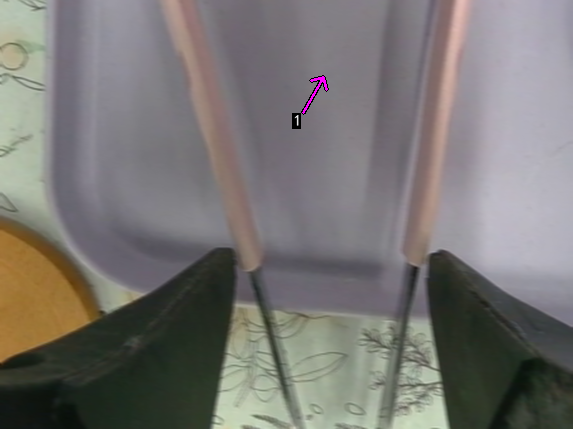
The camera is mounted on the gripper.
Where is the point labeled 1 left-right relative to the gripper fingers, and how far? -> left: 0.2 cm
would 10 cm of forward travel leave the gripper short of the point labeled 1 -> no
